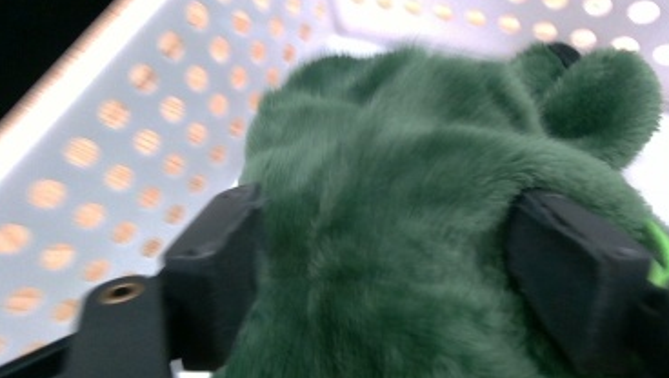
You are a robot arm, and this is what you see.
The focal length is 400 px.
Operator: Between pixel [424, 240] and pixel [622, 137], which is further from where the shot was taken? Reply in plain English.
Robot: Of pixel [622, 137] and pixel [424, 240], the more remote from the camera is pixel [622, 137].
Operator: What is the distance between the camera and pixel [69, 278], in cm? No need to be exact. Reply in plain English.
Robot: From the look of it, pixel [69, 278] is 13 centimetres from the camera.
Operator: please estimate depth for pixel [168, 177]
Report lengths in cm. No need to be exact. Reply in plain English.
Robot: From the viewpoint of this photo, pixel [168, 177] is 15 centimetres away.
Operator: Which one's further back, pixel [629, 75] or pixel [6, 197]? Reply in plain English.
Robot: Of the two, pixel [629, 75] and pixel [6, 197], the farther is pixel [629, 75].
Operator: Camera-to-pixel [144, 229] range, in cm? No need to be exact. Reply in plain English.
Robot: Pixel [144, 229] sits 15 centimetres from the camera.
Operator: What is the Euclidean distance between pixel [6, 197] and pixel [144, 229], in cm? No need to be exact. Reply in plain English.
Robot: The real-world distance between pixel [6, 197] and pixel [144, 229] is approximately 5 centimetres.
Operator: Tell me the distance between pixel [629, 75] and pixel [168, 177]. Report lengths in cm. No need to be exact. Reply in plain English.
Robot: The 3D distance between pixel [629, 75] and pixel [168, 177] comes to 17 centimetres.
